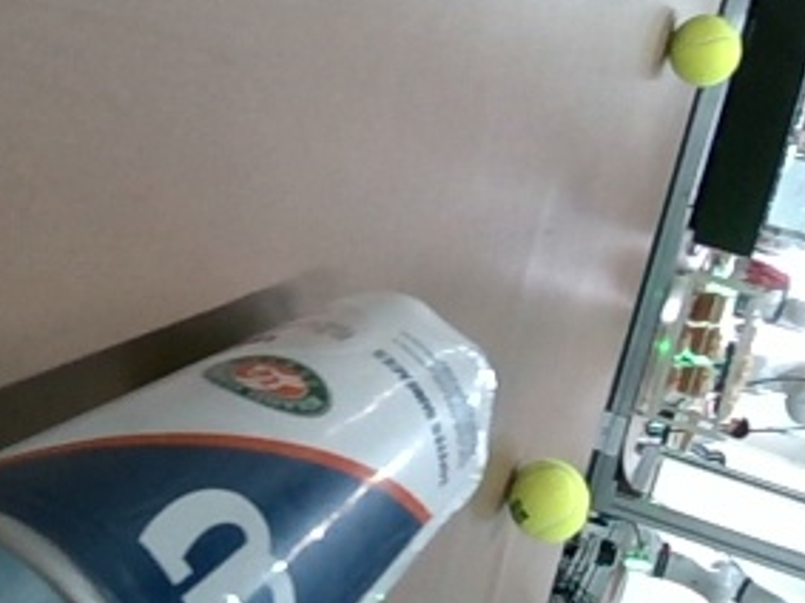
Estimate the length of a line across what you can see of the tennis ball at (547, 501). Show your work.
Actual size ≈ 6.5 cm
Opposite edges: (547, 459), (547, 539)
Size in the image = 539 - 459 = 80 px
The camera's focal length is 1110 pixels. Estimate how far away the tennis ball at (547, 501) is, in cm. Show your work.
Depth = focal length * actual size / size in the image = 1110 * 6.5 / 80 = 90.2 cm
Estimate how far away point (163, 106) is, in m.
0.245
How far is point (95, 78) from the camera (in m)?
0.218
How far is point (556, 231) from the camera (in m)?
0.763
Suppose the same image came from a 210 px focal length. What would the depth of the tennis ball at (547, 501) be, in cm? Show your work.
Depth = focal length * actual size / size in the image = 210 * 6.5 / 80 = 17.1 cm
